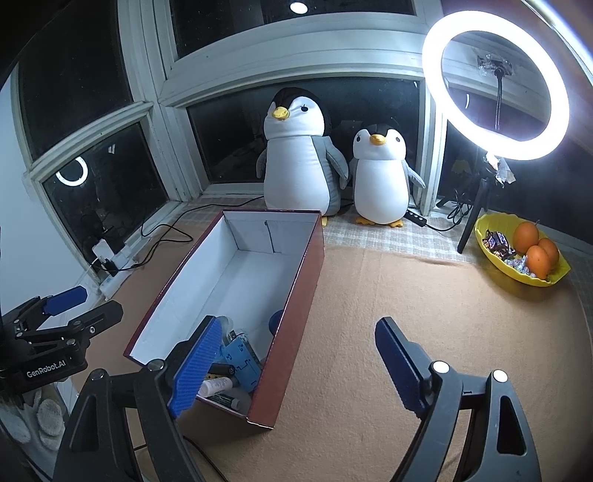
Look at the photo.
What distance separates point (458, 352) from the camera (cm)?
It's about 25.0 centimeters away.

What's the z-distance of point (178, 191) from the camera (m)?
Roughly 0.665 meters from the viewpoint.

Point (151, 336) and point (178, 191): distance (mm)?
Close to 560 millimeters.

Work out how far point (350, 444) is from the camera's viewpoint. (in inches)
I'd say 7.8 inches.

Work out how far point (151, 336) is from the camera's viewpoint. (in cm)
Approximately 25.6 centimeters.

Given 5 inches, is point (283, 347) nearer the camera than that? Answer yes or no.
no

